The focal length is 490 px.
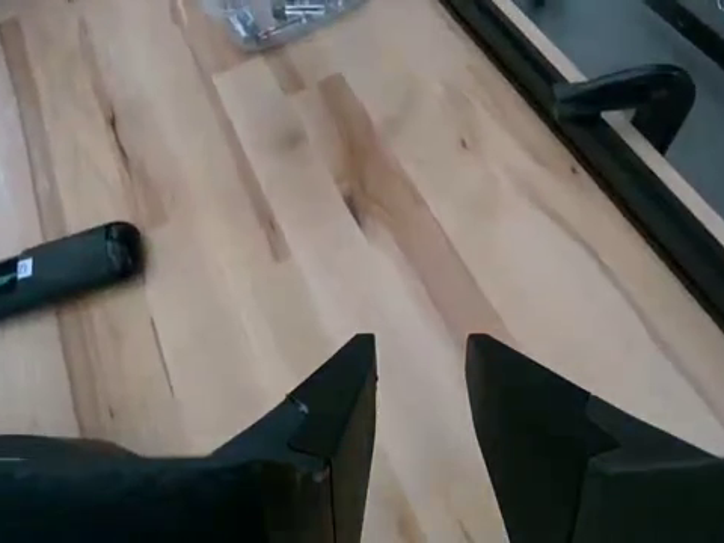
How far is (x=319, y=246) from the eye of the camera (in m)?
0.307

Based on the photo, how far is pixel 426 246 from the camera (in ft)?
0.972

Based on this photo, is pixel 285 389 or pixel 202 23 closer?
pixel 285 389

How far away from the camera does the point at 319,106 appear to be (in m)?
0.356

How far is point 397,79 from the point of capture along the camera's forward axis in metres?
0.356

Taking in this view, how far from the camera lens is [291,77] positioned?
0.372 m

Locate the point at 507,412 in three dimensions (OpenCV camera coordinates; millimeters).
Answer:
(24, 23, 81)

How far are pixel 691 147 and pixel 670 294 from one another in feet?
3.736

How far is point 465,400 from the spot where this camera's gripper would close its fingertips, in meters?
0.160

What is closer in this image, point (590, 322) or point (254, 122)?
point (590, 322)

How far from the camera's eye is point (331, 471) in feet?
0.177

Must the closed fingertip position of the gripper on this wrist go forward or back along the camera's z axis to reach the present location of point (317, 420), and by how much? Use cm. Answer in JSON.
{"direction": "back", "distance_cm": 4.3}

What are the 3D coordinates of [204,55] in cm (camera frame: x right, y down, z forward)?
(-12.6, -17.4, 39.6)

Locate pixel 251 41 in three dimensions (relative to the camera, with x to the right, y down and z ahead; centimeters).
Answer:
(-8.8, -18.2, 39.1)

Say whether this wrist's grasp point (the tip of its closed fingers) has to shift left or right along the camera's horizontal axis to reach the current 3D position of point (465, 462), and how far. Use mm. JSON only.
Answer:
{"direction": "right", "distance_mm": 37}

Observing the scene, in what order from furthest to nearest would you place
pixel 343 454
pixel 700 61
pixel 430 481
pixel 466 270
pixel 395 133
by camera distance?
pixel 700 61 → pixel 395 133 → pixel 466 270 → pixel 430 481 → pixel 343 454

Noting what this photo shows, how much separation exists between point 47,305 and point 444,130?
0.927ft

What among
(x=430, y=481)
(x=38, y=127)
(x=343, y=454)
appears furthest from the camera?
(x=38, y=127)

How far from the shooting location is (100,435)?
10.91 inches

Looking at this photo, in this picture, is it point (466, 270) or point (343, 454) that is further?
point (466, 270)

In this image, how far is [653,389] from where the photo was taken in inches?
9.56

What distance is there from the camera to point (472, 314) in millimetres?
274

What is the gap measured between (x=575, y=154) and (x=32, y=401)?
14.19 inches

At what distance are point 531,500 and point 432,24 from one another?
37.8 cm

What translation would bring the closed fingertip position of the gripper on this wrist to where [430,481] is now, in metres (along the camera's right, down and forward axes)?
(0.020, 0.086, 0.133)

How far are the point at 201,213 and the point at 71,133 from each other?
0.467 feet

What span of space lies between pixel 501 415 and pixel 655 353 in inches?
8.34
